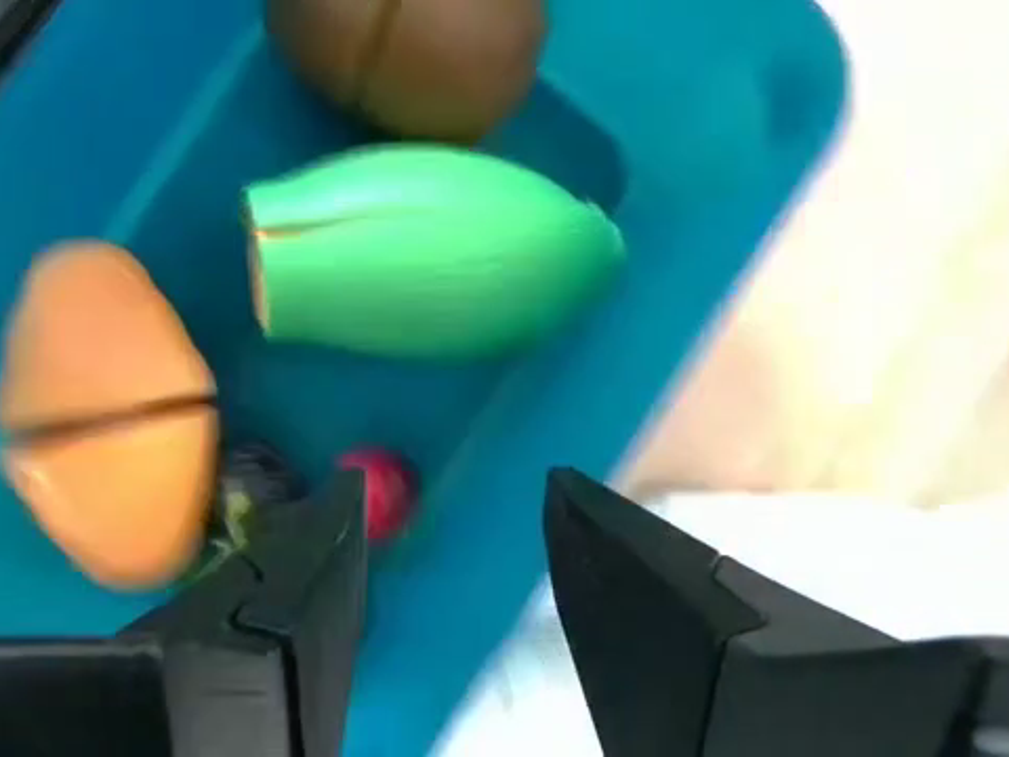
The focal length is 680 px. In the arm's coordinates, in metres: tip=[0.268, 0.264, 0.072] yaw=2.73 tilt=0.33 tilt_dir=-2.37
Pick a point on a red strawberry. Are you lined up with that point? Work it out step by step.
Red strawberry: pixel (385, 488)
Spot straight below the gripper: (405, 438)
Error right in the picture ~ -0.006 m
Error up in the picture ~ -0.010 m
Picture right, in the arm's axes = (cos(yaw), sin(yaw)) = (cos(2.73), sin(2.73)) = (-0.916, 0.400)
Picture up, in the arm's axes = (-sin(yaw), cos(yaw)) = (-0.400, -0.916)
Move = error right * picture right + error up * picture up = -0.006 * (-0.916, 0.400) + (-0.010) * (-0.400, -0.916) = (0.009, 0.007) m
Goal = tip + move = (0.268, 0.264) + (0.009, 0.007) = (0.277, 0.271) m
Distance to move = sqrt(0.009**2 + 0.007**2) = 0.011 m
Lined up (within 0.02 m)? 0.011 < 0.02, so yes
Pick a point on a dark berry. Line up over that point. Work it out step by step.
Dark berry: pixel (244, 484)
Spot straight below the gripper: (405, 438)
Error right in the picture ~ -0.041 m
Error up in the picture ~ -0.007 m
Picture right, in the arm's axes = (cos(yaw), sin(yaw)) = (cos(2.73), sin(2.73)) = (-0.916, 0.400)
Picture up, in the arm's axes = (-sin(yaw), cos(yaw)) = (-0.400, -0.916)
Move = error right * picture right + error up * picture up = -0.041 * (-0.916, 0.400) + (-0.007) * (-0.400, -0.916) = (0.040, -0.010) m
Goal = tip + move = (0.268, 0.264) + (0.040, -0.010) = (0.308, 0.254) m
Distance to move = sqrt(0.040**2 + (-0.010)**2) = 0.041 m
Already lined up (within 0.02 m)? 0.041 >= 0.02, so no
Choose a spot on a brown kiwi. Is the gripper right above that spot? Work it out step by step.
Brown kiwi: pixel (402, 51)
Spot straight below the gripper: (405, 438)
Error right in the picture ~ -0.006 m
Error up in the picture ~ 0.087 m
Picture right, in the arm's axes = (cos(yaw), sin(yaw)) = (cos(2.73), sin(2.73)) = (-0.916, 0.400)
Picture up, in the arm's axes = (-sin(yaw), cos(yaw)) = (-0.400, -0.916)
Move = error right * picture right + error up * picture up = -0.006 * (-0.916, 0.400) + 0.087 * (-0.400, -0.916) = (-0.029, -0.082) m
Goal = tip + move = (0.268, 0.264) + (-0.029, -0.082) = (0.239, 0.182) m
Distance to move = sqrt((-0.029)**2 + (-0.082)**2) = 0.087 m
Lined up (within 0.02 m)? 0.087 >= 0.02, so no
